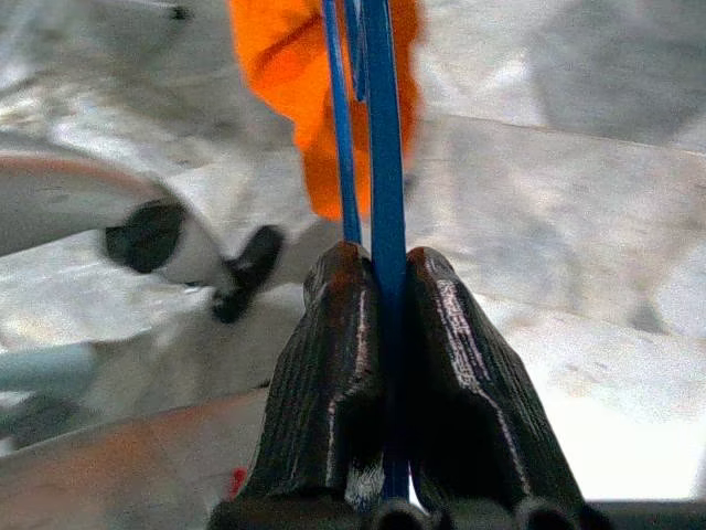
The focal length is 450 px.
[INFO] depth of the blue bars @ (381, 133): 0.086 metres
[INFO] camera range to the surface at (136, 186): 0.419 metres
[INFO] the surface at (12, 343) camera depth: 0.881 metres
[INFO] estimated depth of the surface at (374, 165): 0.086 metres
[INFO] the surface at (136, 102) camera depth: 0.925 metres
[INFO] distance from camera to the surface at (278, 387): 0.062 metres
